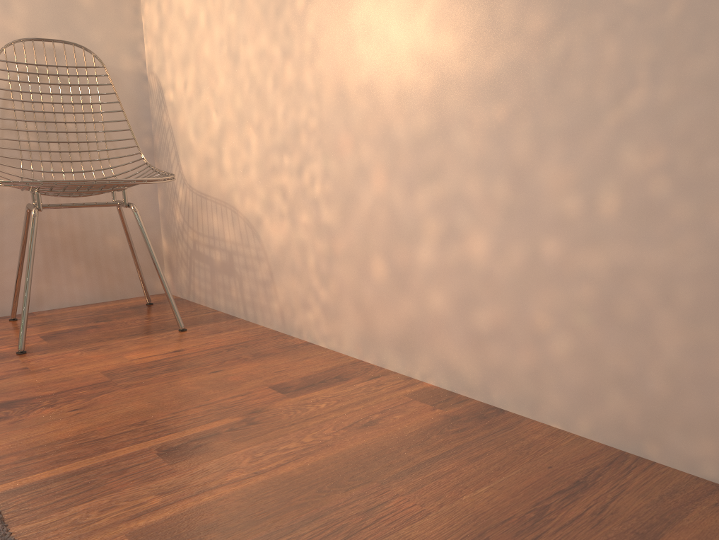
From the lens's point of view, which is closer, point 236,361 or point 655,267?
point 655,267

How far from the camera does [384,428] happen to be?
120cm

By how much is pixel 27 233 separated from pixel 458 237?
144 centimetres

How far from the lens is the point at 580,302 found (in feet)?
3.72

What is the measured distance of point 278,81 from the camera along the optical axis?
69.4 inches

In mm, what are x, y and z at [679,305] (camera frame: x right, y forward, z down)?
(513, 1002, 57)

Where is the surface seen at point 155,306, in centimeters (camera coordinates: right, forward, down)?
(-75, 229, 13)

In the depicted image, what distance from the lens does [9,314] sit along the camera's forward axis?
7.07ft

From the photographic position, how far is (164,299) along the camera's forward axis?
7.86 feet

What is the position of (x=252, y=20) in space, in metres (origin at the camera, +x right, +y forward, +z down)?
(-0.30, 1.83, -0.69)

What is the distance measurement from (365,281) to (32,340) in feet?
3.41

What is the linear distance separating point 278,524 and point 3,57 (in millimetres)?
1903

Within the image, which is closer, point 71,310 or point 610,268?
point 610,268

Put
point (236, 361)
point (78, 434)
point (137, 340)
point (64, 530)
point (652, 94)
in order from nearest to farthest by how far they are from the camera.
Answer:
1. point (64, 530)
2. point (652, 94)
3. point (78, 434)
4. point (236, 361)
5. point (137, 340)

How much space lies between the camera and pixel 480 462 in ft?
3.46

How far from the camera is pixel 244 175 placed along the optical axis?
1958 mm

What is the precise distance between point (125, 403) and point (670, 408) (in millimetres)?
1079

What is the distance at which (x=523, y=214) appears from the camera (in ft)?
3.96

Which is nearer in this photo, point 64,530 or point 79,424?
point 64,530

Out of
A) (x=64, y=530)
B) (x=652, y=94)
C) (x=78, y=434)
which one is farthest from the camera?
(x=78, y=434)

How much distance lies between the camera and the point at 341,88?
5.14ft

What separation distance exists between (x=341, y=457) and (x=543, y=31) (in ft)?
2.72

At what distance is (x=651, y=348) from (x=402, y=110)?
0.73m
